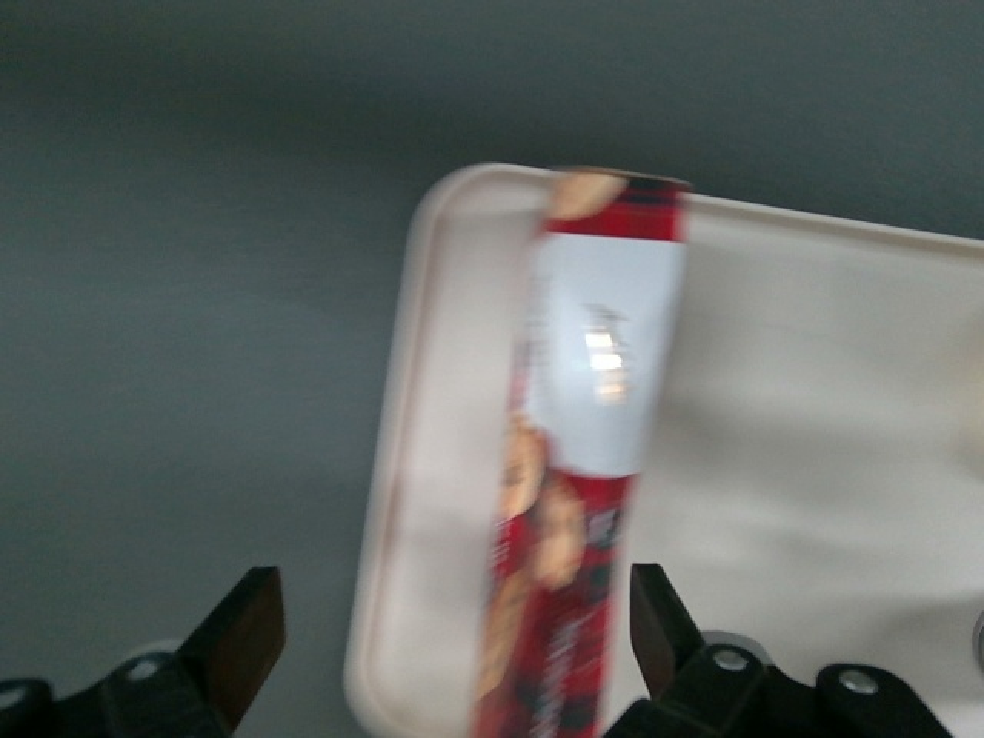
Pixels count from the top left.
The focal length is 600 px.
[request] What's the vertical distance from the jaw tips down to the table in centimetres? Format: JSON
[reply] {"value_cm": 11.1}
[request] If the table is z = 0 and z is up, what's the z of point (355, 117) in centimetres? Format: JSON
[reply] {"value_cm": 0.0}
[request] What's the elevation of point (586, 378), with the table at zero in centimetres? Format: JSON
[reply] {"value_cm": 8.5}
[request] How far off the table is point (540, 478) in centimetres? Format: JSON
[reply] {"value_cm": 7.2}
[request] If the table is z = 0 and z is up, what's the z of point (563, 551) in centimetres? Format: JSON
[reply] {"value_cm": 8.7}
